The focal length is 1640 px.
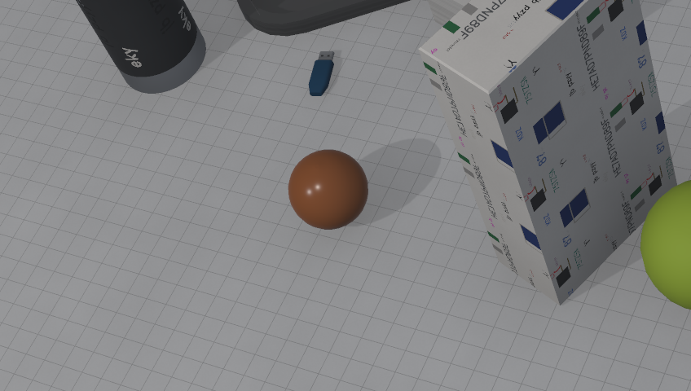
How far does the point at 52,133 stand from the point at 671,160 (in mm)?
351

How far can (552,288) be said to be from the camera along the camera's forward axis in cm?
75.3

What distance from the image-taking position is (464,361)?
76.2 centimetres

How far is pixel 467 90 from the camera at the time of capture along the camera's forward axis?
0.653 meters

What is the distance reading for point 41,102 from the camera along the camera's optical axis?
3.067 feet

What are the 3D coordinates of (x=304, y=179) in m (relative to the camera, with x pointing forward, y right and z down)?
(0.800, -0.020, -0.008)

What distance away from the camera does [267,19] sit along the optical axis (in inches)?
35.74

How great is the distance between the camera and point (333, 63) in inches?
34.90

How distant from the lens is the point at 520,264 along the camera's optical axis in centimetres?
76.4

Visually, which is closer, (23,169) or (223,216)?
(223,216)

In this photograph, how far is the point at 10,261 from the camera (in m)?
0.873

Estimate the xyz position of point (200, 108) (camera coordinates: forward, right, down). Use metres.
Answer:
(0.898, -0.079, -0.047)

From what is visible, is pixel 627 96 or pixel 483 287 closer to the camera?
pixel 627 96

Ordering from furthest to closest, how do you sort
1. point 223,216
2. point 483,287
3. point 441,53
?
1. point 223,216
2. point 483,287
3. point 441,53

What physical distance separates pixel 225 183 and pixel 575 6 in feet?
0.892

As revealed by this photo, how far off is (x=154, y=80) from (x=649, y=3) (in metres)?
0.270

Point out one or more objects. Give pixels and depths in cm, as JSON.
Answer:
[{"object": "box", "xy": [553, 129], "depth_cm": 68.2}, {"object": "plug", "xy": [321, 73], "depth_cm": 88.1}]

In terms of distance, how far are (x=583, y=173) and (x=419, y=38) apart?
0.193 metres
